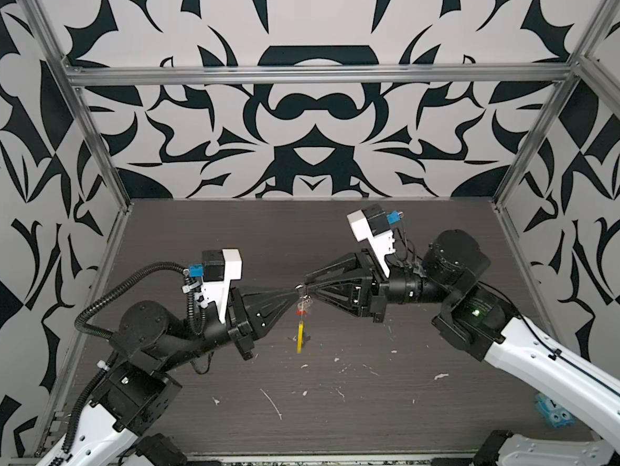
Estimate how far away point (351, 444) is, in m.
0.802
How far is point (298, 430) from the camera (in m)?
0.822
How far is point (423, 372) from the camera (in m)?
0.892
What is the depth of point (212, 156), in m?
1.142
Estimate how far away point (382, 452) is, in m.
0.797
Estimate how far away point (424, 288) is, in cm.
53.6
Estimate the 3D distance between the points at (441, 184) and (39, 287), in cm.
111.9
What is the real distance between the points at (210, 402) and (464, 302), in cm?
58.4
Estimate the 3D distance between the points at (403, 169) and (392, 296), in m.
0.746
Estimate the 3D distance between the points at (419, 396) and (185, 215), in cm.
84.2
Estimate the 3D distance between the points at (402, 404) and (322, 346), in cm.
21.0
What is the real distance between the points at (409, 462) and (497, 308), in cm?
43.9
